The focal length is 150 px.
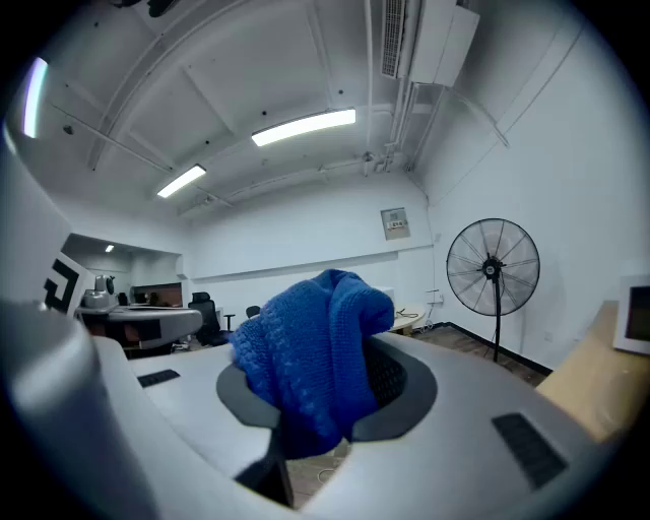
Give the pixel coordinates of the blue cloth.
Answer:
[311,350]

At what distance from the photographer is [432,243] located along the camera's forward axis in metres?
2.472

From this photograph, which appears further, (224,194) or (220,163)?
(224,194)

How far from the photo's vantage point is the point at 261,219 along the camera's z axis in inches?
120.03

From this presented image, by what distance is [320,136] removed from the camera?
2143mm

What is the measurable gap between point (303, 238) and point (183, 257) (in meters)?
3.243

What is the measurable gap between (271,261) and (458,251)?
285.6cm

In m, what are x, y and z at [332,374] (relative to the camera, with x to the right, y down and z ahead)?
(0.003, 0.057, 0.064)

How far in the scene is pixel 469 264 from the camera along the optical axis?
1.028 m

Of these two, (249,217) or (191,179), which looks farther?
(249,217)

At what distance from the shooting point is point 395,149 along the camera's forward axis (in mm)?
2257

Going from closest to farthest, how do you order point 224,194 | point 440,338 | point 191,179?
point 440,338, point 191,179, point 224,194

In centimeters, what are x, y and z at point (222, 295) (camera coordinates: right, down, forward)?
(-233.4, 88.4, 304.6)

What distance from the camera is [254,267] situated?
2951mm

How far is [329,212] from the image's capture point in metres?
2.835

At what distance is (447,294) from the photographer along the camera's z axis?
2.158m

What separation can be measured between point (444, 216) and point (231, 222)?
4221 millimetres

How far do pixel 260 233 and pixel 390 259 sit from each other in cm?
257.3
